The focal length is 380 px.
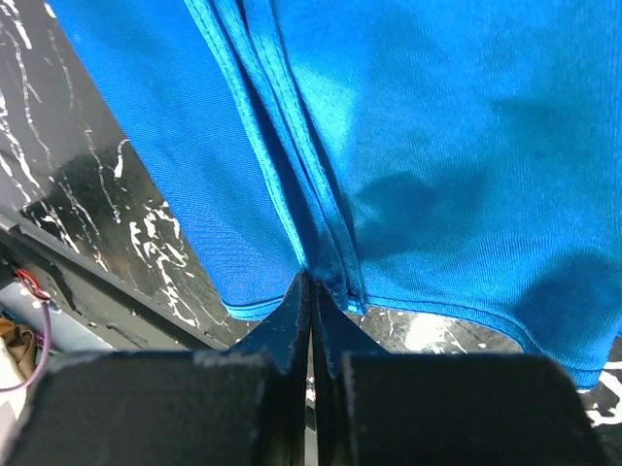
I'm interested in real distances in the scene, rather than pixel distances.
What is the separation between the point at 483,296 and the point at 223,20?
11.4 centimetres

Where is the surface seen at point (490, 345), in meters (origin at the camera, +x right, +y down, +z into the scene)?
(0.064, 0.040, 0.139)

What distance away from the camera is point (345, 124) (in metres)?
0.111

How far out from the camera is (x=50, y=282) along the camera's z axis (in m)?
0.381

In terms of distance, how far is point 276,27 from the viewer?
103 millimetres

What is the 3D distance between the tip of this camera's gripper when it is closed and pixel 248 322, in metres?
0.094

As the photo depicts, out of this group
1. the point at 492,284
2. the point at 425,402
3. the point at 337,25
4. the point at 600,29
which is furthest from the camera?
the point at 492,284

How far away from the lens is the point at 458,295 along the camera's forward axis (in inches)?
4.90

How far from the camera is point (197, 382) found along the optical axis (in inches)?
1.27

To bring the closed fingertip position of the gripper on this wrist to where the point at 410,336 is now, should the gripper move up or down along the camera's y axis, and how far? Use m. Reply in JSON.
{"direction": "down", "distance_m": 0.022}

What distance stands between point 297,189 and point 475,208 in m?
0.057

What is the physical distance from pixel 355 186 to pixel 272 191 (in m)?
0.030

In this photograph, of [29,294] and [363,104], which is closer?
[363,104]

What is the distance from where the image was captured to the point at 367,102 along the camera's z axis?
10.3 centimetres

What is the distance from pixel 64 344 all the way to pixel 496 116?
0.699 m

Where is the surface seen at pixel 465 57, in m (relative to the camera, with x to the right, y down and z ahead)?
(0.034, -0.041, 0.086)

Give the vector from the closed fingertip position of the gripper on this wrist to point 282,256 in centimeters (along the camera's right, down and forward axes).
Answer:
(-1.1, -1.1, 0.6)

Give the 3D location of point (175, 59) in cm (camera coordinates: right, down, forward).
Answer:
(-4.7, -6.0, 12.7)

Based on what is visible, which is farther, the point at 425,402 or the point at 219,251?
the point at 219,251

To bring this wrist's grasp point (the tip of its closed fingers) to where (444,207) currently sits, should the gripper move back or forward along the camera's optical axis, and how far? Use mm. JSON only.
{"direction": "back", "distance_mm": 39}

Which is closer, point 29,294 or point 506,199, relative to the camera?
point 506,199

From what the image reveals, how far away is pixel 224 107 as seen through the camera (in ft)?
0.423

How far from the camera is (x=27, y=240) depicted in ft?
1.215

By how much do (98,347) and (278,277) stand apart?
0.427 meters

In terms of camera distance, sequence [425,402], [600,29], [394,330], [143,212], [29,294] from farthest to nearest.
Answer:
1. [29,294]
2. [143,212]
3. [394,330]
4. [600,29]
5. [425,402]

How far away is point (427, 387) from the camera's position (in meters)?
0.032

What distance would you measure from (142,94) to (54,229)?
23.2 centimetres
